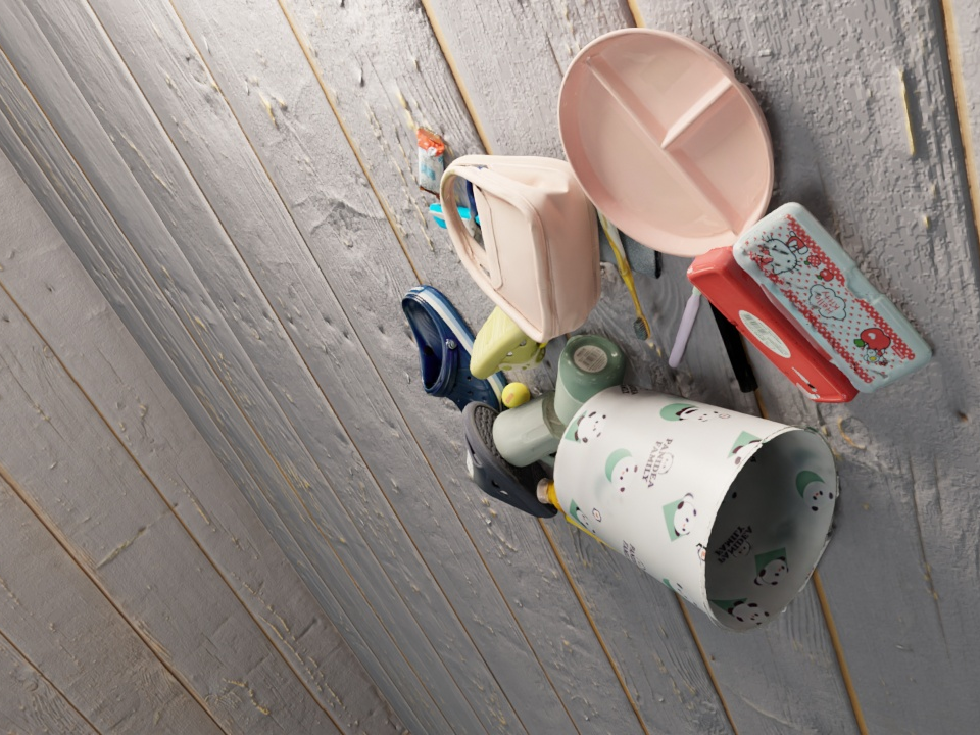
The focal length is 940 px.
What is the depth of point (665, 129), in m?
0.860
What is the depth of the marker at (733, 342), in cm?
99.6
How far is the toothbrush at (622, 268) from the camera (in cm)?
101.3
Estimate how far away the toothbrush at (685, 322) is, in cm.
101.9
